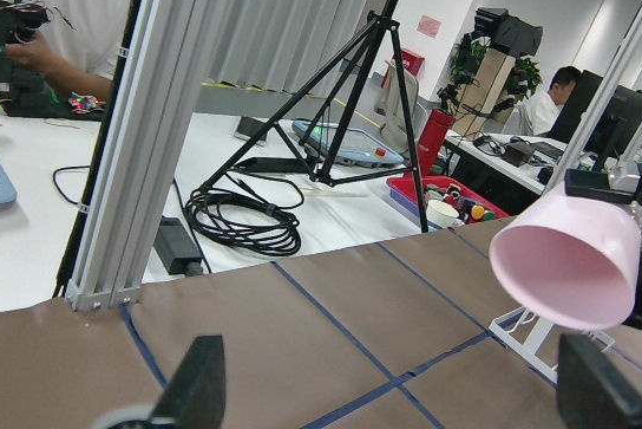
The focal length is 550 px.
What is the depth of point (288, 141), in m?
1.11
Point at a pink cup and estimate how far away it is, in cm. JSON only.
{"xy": [565, 258], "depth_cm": 37.6}
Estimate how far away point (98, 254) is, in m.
0.52
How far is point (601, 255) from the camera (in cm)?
36.1
